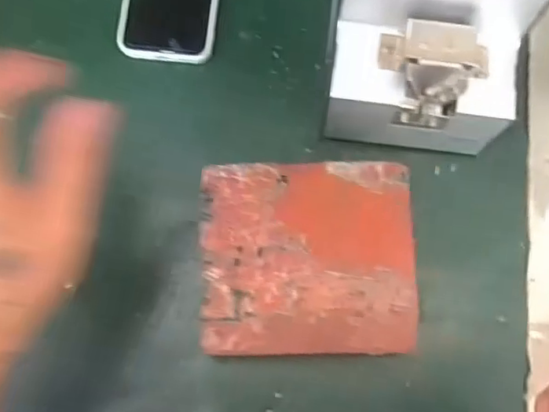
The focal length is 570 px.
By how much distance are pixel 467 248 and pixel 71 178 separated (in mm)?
289

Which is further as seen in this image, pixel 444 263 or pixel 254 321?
pixel 444 263

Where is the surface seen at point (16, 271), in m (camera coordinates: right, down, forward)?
(-0.127, 0.032, 0.285)

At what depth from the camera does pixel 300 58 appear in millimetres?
465

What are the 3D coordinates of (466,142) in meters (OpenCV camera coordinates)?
(0.143, -0.047, 0.421)

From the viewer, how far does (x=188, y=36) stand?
46.1cm

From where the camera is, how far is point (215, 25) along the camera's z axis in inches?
18.45

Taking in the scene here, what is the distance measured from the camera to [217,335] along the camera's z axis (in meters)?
0.37

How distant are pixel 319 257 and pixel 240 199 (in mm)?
67

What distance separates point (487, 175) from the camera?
17.28 inches

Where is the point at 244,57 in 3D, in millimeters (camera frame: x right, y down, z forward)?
(-24, -120, 466)

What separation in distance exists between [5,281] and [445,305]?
29.8 cm

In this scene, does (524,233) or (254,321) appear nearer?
(254,321)

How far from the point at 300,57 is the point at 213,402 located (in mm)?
274

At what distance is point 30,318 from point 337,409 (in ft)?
0.71

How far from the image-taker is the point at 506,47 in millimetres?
376

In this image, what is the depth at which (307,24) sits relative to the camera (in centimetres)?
47.0

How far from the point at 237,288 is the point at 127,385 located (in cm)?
11.6

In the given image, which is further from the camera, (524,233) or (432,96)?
(524,233)

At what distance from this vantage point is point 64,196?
0.29 m

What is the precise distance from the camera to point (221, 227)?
390mm
